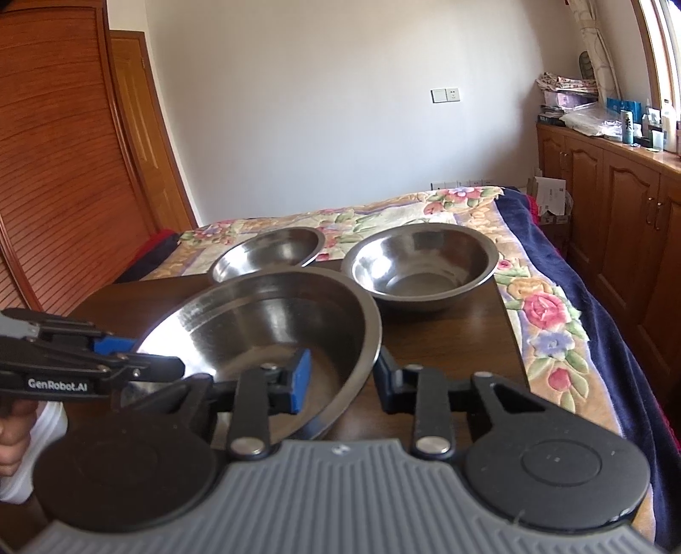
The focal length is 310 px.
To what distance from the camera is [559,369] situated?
0.43 m

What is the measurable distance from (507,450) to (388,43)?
2.04 metres

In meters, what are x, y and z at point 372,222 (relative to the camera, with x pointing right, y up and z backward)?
(0.110, 0.221, -1.163)

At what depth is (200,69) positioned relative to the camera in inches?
65.36

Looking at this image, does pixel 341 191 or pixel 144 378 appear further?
pixel 341 191

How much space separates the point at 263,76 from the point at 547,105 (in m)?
1.77

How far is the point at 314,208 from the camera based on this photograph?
211.9 centimetres

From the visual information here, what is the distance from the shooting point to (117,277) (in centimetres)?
103.2

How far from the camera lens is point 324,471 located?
53mm

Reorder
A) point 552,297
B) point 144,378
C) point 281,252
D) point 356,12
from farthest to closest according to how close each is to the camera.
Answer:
point 356,12
point 552,297
point 281,252
point 144,378

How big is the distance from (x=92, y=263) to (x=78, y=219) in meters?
0.18

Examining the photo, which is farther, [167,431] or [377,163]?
[377,163]

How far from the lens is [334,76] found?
1.63 metres

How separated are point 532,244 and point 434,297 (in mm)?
788

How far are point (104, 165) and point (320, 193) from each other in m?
1.39

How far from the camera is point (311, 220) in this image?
129.1cm

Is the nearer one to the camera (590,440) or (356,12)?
(590,440)

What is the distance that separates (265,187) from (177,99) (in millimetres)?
994

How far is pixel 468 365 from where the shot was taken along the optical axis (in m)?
0.19

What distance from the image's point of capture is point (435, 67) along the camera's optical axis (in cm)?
149.7

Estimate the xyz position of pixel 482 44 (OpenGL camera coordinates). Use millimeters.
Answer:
(831, 1412, -1347)

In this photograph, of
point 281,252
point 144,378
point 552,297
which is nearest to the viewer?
point 144,378

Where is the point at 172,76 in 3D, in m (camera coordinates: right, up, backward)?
(-1.257, 1.505, -1.695)
